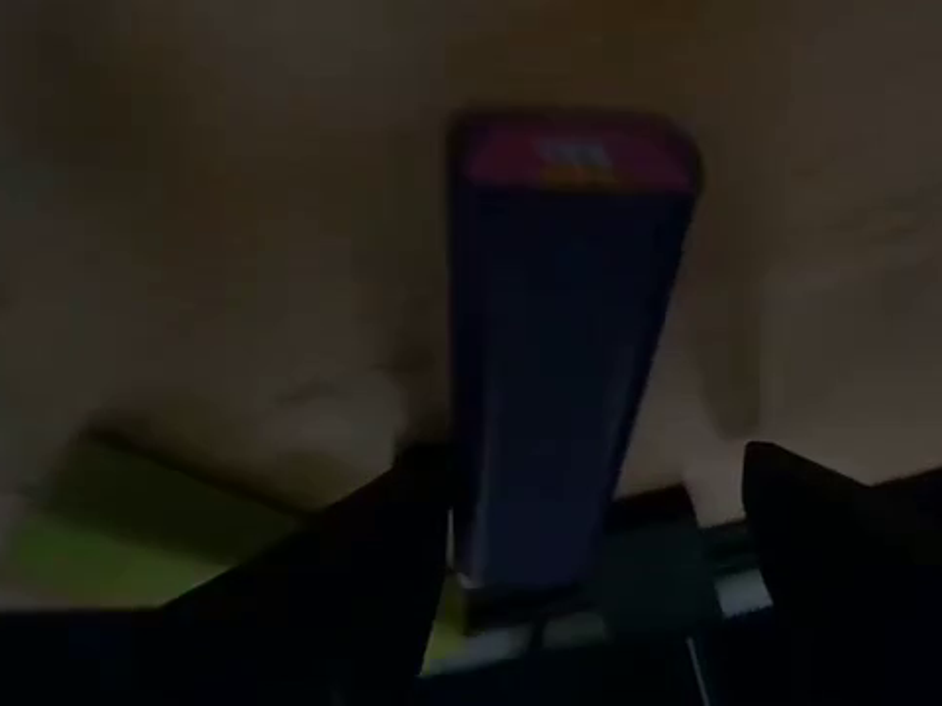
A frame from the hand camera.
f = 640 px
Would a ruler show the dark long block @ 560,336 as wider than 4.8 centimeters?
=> No.
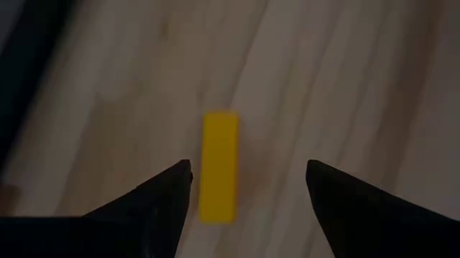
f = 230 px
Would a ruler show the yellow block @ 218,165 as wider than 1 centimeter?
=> Yes.
